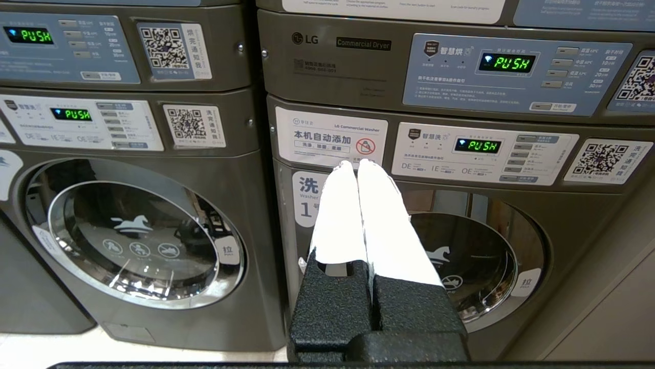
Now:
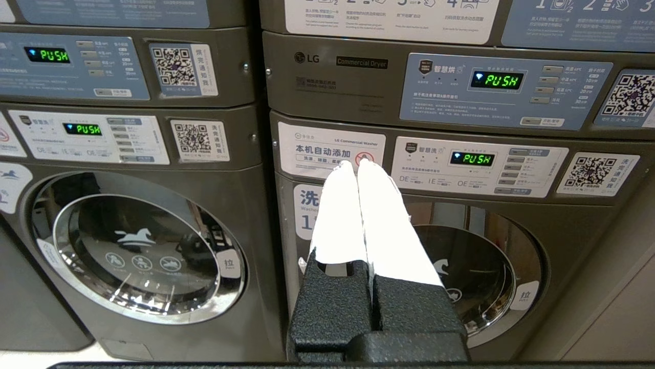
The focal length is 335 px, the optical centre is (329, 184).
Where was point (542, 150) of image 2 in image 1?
[551, 136]
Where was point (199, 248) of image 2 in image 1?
[197, 234]
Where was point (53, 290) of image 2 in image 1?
[53, 275]
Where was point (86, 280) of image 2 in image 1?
[85, 265]
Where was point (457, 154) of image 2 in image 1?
[462, 140]
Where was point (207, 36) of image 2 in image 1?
[198, 15]
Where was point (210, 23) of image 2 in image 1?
[201, 1]
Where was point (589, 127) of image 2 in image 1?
[602, 112]
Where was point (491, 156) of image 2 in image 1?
[497, 142]
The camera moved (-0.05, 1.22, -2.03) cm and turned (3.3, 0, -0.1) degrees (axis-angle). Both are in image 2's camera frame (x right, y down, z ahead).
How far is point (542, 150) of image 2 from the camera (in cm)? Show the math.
Match in image 1: (551, 136)
Lens distortion: small
With the camera's turn undone = (551, 136) rotated by (-3.3, 0, 0.1) degrees = (550, 156)
Disparity in x = 550 − 542 = 8 px, too small to triangulate
Depth ≈ 55.8 cm
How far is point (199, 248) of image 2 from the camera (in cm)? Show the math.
Match in image 1: (197, 234)
Lens distortion: small
With the camera's turn undone = (197, 234) rotated by (-3.3, 0, 0.1) degrees = (196, 254)
Disparity in y = 254 − 248 = 6 px, too small to triangulate
Depth ≈ 85.0 cm
